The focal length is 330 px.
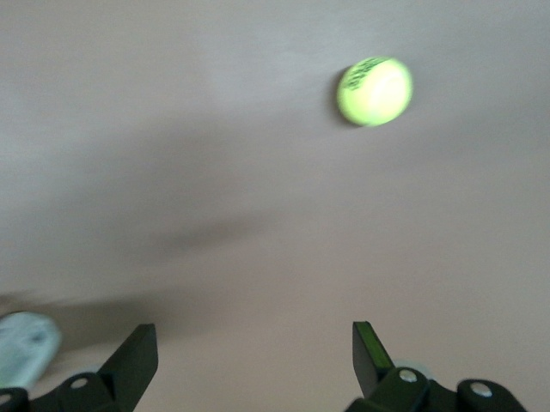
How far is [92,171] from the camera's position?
0.375 meters

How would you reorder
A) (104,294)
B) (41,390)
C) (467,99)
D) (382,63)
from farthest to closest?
(41,390), (104,294), (467,99), (382,63)

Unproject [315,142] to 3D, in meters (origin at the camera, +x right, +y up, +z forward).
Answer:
(0.045, 0.075, 0.388)

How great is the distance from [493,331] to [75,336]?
1.966 ft

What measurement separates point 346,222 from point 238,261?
5.75 inches

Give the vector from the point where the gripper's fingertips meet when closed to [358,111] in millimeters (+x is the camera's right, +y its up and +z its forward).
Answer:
(93, 157, 171)

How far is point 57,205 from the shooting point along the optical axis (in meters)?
0.382

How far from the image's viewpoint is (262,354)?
472mm

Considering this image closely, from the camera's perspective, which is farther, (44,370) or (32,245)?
(44,370)

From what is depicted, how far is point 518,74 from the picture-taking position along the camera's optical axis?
1.261 ft

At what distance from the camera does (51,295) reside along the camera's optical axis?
41.5 centimetres

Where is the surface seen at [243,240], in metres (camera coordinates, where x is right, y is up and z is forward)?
(-0.042, -0.042, 0.417)

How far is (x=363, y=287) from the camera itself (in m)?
0.453

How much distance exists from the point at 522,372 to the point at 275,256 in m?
0.455

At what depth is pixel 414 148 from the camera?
1.315 ft

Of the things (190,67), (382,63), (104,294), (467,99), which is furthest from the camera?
(104,294)

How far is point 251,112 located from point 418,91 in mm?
193

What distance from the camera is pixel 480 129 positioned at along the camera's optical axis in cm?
40.0

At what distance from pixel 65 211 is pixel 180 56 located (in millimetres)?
223

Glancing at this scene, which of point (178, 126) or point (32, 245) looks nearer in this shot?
point (178, 126)

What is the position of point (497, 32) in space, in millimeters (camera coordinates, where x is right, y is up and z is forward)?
(246, 196, 368)

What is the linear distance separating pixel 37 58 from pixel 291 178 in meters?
0.294

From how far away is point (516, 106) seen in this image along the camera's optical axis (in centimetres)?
39.6

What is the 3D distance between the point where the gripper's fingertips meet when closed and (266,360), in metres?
0.350

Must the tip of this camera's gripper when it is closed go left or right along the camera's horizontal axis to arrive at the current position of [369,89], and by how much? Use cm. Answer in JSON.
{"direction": "right", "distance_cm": 9.9}

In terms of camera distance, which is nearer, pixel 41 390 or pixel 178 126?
pixel 178 126

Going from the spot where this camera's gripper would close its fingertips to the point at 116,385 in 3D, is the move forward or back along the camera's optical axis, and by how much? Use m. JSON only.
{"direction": "back", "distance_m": 0.050}
